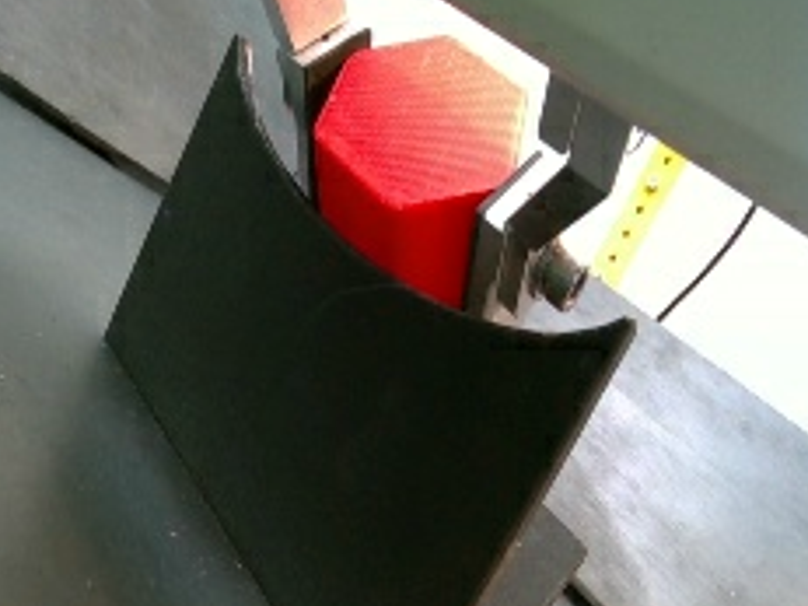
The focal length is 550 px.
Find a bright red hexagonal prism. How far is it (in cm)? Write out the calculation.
Position in the image: (414, 138)
Edge pixels: (318, 120), (491, 188)
Span in the image = √((491 - 318)² + (188 - 120)²) = 186 px
True span ≈ 4.1 cm
Distance = focal length · true span / span in the image = 550 · 4.1 / 186 = 12.1 cm
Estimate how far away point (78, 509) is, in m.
0.098
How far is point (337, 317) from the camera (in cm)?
11.8
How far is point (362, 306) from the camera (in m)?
0.116
